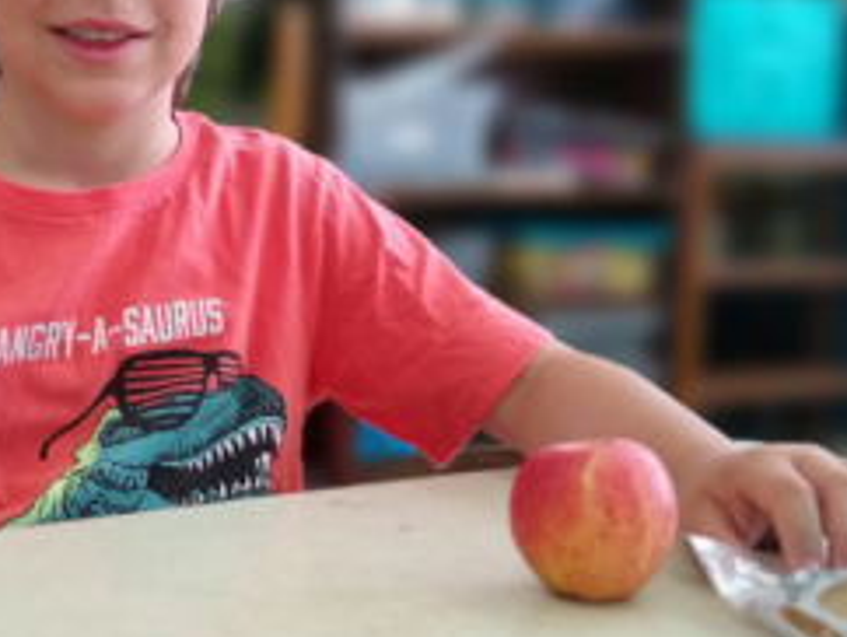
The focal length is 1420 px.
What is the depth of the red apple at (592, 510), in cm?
52.0
